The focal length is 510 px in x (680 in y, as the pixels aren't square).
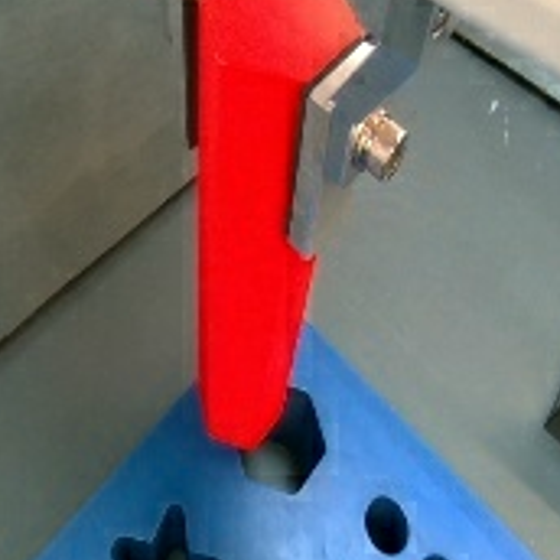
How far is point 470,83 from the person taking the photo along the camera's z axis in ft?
1.57

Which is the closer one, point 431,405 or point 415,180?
point 431,405

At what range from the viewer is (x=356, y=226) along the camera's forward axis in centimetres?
37.4

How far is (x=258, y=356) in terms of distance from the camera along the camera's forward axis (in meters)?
0.17

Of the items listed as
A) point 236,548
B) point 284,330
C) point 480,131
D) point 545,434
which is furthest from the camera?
point 480,131

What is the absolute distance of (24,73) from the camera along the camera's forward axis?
0.29 m

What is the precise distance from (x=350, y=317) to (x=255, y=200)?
0.698ft

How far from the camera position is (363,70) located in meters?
0.11

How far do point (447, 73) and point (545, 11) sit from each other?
445 millimetres

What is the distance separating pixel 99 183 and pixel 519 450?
283 millimetres

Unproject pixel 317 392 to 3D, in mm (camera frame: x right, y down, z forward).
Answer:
(17, 40, 249)

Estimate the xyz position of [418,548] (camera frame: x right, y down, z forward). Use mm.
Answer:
(57, 85, 222)

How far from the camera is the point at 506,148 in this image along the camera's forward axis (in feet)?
1.44

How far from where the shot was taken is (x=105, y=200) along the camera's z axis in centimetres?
32.8

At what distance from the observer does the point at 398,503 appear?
230 mm

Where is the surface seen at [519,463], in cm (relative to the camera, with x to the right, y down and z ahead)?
(13.5, 7.8, 30.4)

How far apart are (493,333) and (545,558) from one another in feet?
0.34

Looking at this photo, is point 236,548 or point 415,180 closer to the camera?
point 236,548

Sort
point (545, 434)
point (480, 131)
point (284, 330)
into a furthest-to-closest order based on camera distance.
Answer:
point (480, 131) → point (545, 434) → point (284, 330)

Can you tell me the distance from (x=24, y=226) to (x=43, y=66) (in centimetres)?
7.4

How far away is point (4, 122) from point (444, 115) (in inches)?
13.62

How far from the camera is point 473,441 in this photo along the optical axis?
30.7cm
